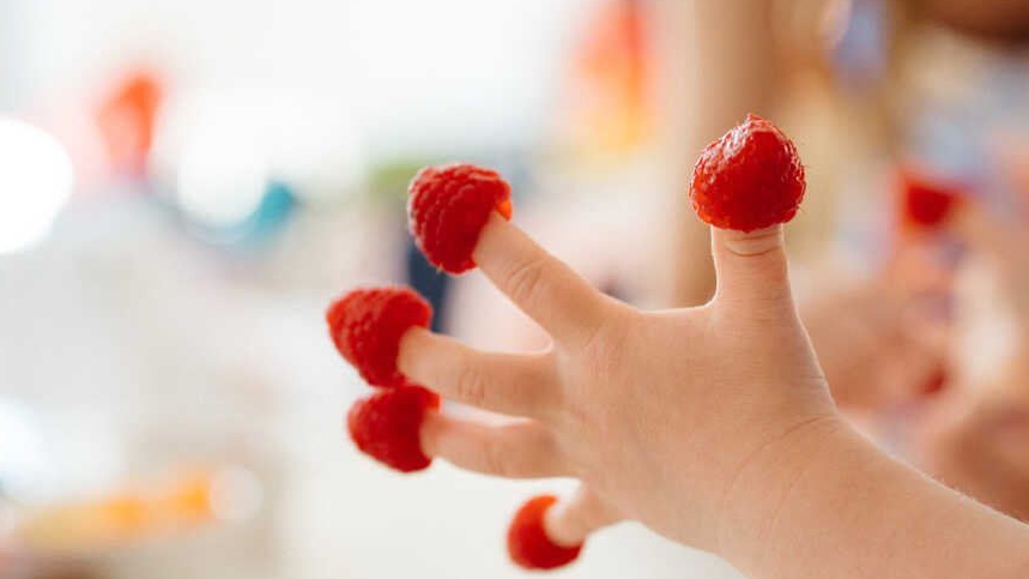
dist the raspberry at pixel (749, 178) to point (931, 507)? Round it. 7 centimetres
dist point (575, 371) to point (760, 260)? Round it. 5 centimetres
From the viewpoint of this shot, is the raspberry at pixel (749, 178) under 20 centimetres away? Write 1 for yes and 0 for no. 0
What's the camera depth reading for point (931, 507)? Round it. 39 centimetres
